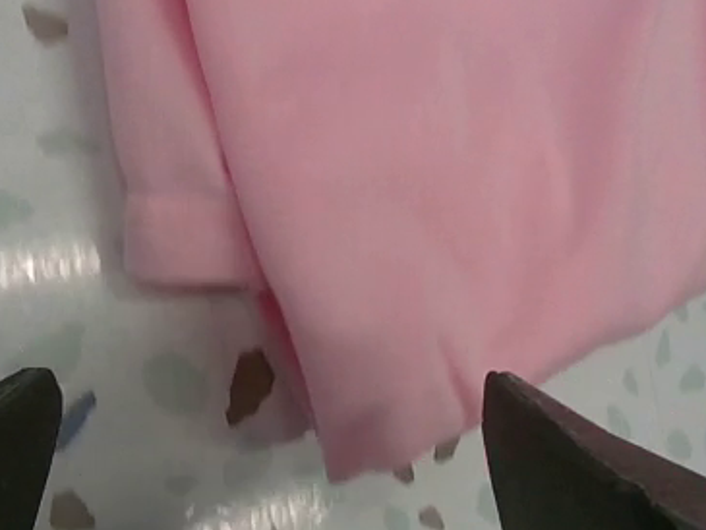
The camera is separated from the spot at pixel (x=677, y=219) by 26 cm.
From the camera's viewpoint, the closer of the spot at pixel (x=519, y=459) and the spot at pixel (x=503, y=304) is the spot at pixel (x=519, y=459).
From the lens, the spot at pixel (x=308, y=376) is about 17 cm away.
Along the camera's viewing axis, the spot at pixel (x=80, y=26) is 18 cm out.
